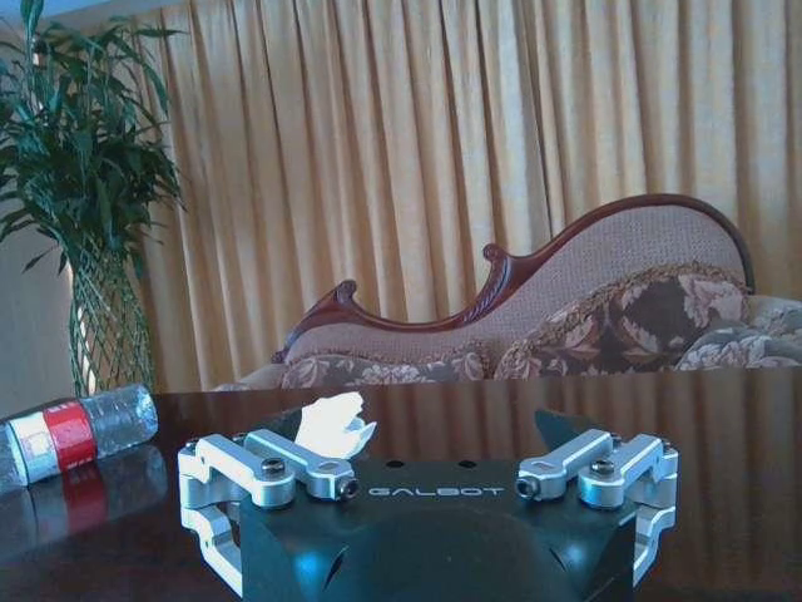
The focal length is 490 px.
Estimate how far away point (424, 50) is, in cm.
222.9
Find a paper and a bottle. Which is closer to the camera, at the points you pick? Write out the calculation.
Paper: at (332, 422), depth: about 41.1 cm
Bottle: at (75, 433), depth: about 45.5 cm
Compare the depths: 41.1 < 45.5
Closer: paper
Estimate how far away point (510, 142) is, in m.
2.15
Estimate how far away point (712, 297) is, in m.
1.33
